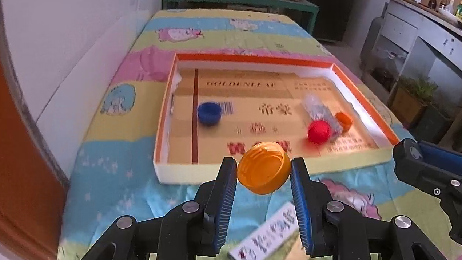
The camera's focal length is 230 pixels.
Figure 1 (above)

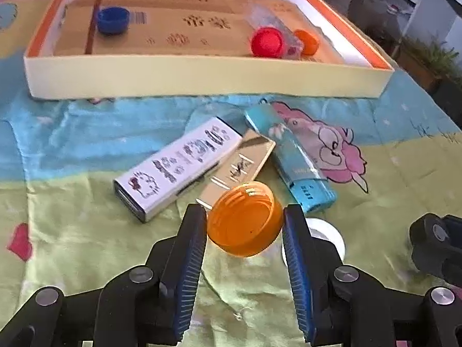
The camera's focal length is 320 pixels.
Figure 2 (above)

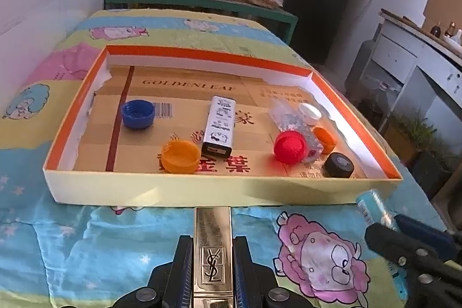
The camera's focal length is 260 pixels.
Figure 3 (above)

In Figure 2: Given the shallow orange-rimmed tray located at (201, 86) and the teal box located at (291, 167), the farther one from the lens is the shallow orange-rimmed tray.
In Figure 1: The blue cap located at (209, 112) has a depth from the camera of 10.8 inches.
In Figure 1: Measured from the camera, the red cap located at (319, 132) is 10.9 inches away.
